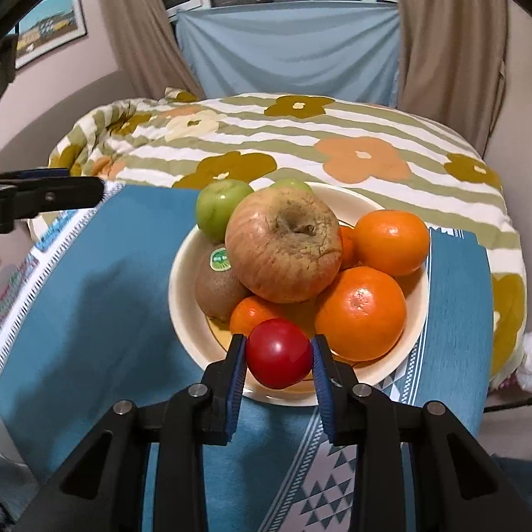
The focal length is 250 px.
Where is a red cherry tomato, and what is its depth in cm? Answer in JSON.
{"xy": [277, 350], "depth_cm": 10.4}
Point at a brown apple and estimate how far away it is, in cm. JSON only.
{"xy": [282, 239], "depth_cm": 12.7}
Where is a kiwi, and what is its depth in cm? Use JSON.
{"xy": [218, 290], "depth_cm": 17.2}
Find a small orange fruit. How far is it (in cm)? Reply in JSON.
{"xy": [391, 241], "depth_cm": 14.8}
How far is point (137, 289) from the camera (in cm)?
22.8
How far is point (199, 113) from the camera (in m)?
0.91
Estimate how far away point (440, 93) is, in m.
0.75
